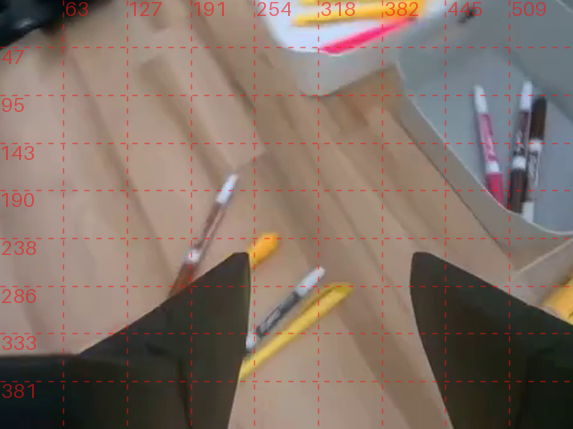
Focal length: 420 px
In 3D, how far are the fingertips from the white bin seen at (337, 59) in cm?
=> 28.9 centimeters
